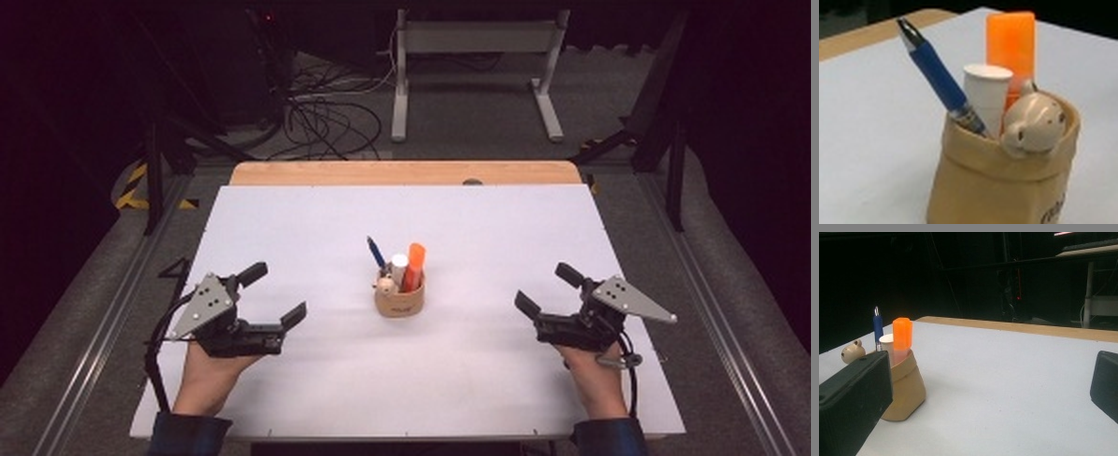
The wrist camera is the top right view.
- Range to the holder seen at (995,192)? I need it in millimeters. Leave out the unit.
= 249
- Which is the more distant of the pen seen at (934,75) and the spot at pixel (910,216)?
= spot at pixel (910,216)
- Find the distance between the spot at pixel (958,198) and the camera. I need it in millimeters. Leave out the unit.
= 259
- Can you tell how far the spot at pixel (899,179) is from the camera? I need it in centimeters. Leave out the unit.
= 33.6
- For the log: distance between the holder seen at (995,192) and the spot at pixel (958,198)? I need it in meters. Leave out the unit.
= 0.022
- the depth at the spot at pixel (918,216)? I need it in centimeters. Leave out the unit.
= 30.1
